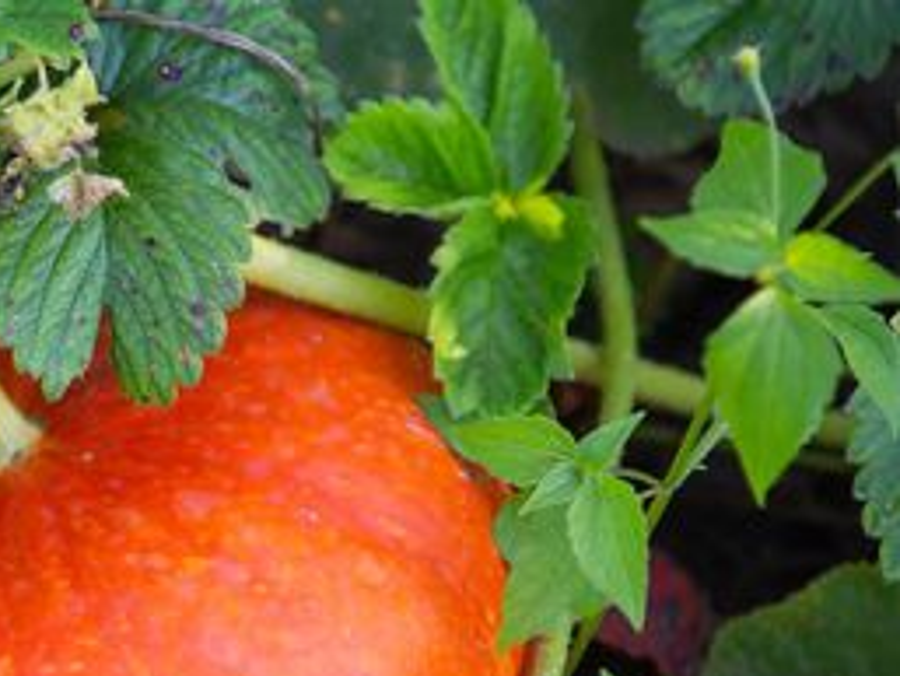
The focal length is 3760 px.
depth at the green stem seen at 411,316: 91.1 cm
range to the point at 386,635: 84.3 cm
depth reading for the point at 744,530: 106.7 cm
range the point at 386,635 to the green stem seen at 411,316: 10.4 cm
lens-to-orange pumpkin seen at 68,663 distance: 83.5 cm
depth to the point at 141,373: 83.8 cm
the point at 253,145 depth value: 85.8 cm
